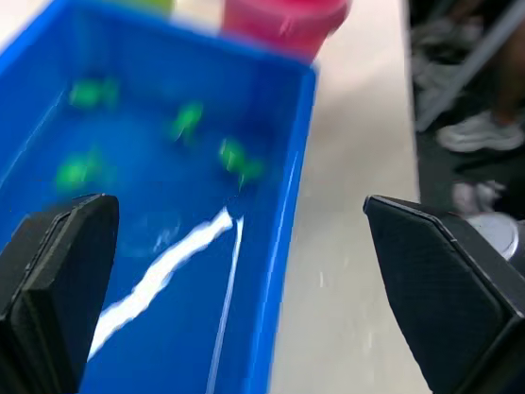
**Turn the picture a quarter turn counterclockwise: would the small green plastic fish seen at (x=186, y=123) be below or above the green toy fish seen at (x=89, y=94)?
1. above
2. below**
1.

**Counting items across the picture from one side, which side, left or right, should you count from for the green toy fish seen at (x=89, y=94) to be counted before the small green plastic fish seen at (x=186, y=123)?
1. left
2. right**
1.

